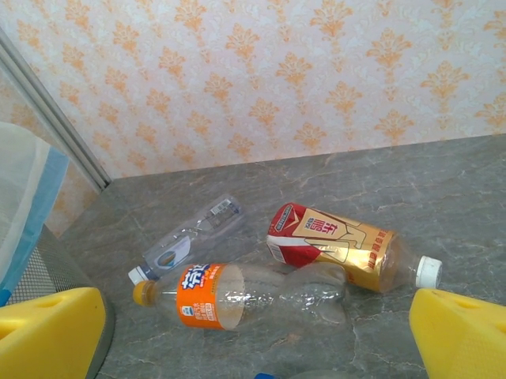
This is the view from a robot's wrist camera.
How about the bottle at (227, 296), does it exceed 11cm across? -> no
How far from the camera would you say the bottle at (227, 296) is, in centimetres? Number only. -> 31.1
